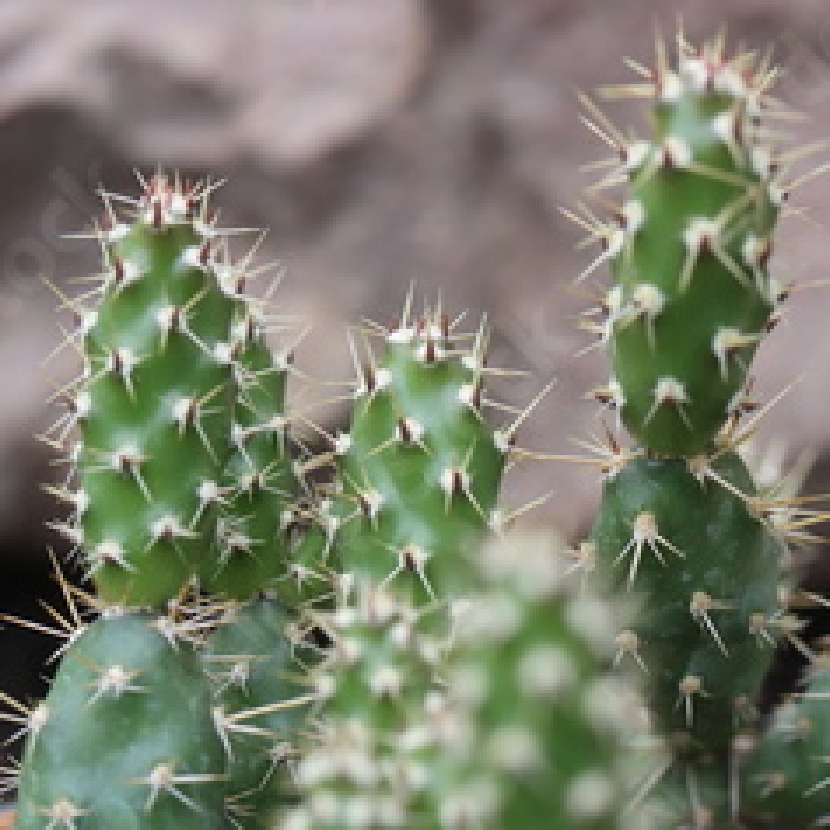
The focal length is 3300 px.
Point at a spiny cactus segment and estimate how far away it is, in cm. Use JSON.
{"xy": [159, 397], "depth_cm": 32.0}
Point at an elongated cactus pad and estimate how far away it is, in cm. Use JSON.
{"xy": [523, 782], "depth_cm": 23.8}
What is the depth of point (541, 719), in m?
0.236
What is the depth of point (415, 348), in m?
0.329
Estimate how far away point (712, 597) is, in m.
0.340
